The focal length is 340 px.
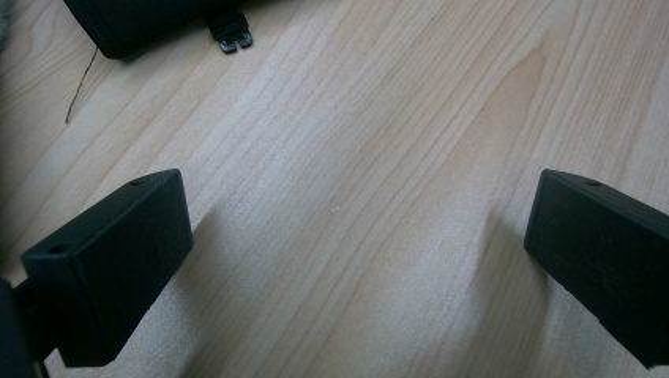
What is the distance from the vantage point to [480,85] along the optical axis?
0.116 m

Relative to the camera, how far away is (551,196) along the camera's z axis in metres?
0.076

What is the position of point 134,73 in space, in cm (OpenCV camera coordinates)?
(-6.8, -4.0, 11.7)

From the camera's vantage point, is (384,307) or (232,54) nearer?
(384,307)

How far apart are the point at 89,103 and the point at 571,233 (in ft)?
0.467

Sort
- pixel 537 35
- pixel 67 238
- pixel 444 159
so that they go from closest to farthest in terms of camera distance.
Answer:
1. pixel 67 238
2. pixel 444 159
3. pixel 537 35

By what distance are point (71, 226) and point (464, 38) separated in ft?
0.426

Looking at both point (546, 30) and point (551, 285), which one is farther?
point (546, 30)

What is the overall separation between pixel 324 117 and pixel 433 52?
4.8 cm

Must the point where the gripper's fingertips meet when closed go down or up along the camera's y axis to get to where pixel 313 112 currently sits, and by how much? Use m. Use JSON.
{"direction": "up", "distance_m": 0.031}

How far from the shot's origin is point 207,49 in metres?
0.121

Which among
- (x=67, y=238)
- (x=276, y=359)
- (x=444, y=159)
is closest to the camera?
(x=67, y=238)

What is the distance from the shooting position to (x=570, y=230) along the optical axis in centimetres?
7.2

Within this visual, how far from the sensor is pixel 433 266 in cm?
9.2

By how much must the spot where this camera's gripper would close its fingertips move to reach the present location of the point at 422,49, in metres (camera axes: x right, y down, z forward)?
(0.021, -0.056, 0.010)

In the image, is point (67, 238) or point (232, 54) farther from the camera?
point (232, 54)

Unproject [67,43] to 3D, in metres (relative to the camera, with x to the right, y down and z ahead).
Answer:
(-0.096, -0.052, 0.122)

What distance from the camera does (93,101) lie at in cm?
11.2

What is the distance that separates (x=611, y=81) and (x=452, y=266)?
0.091 m

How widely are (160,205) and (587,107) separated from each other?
13.2 centimetres

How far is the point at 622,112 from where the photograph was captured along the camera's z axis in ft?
0.369

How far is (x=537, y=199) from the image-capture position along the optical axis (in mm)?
81

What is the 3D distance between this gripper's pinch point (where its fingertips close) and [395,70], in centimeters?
4.9

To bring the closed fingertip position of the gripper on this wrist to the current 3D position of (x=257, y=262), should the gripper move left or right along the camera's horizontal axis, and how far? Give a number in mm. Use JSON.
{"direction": "left", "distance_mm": 31}

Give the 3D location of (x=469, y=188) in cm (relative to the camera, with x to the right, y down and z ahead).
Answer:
(4.0, 0.0, 10.1)

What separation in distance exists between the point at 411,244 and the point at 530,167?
0.150ft

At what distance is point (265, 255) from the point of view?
93 millimetres
